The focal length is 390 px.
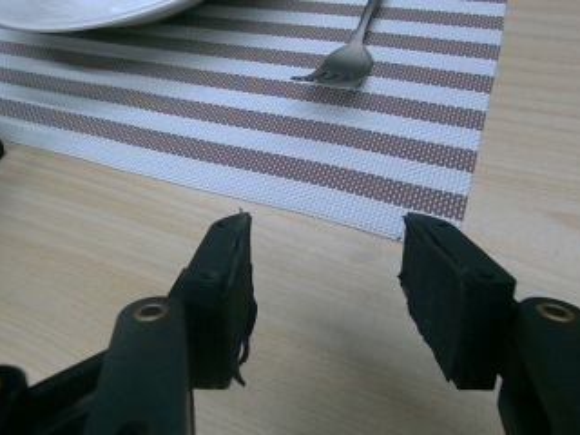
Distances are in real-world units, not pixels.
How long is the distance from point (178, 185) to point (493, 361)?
140 millimetres

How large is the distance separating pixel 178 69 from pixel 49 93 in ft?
0.251

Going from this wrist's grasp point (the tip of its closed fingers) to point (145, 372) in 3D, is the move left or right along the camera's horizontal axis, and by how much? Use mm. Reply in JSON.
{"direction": "left", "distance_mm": 29}

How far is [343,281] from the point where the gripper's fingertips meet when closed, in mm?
32

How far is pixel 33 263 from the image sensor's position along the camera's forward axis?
164 millimetres

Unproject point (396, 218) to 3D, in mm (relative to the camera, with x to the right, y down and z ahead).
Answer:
(40, 0, 149)

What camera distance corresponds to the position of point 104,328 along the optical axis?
0.144m

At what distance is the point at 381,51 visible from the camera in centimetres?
19.7

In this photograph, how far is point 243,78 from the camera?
20.3 centimetres

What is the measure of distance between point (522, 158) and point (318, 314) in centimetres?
10.2

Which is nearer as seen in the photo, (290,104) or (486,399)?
(486,399)

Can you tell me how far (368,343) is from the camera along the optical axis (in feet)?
0.418

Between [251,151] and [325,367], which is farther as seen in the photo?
[251,151]

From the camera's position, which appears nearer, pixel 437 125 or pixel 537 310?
pixel 537 310

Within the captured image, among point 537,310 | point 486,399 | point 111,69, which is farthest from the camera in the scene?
point 111,69

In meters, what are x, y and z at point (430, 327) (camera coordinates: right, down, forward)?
(0.029, 0.023, 0.082)

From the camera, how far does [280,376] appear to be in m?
0.126

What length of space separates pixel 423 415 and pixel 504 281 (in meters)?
0.067

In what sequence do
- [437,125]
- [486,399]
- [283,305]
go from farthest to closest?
[437,125] → [283,305] → [486,399]

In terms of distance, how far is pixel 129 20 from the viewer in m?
0.186

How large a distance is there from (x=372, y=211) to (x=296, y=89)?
78mm

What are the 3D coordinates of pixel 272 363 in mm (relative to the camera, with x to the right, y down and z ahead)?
(-6, 48, 129)

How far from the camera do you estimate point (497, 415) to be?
0.357 feet

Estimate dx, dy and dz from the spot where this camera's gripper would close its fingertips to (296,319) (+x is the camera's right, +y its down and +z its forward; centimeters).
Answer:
(-0.7, 2.7, 2.3)

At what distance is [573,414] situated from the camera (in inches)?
1.81

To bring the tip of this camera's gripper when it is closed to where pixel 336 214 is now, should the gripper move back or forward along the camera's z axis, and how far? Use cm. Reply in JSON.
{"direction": "forward", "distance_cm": 4.1}

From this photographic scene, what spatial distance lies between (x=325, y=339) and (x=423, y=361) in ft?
0.103
